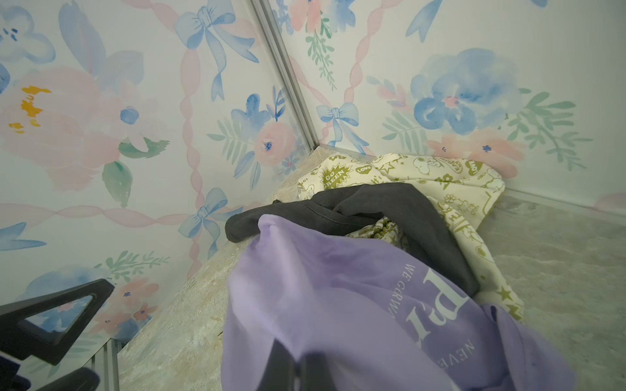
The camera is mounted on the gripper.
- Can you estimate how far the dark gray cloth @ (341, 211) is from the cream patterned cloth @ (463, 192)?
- roughly 0.186 meters
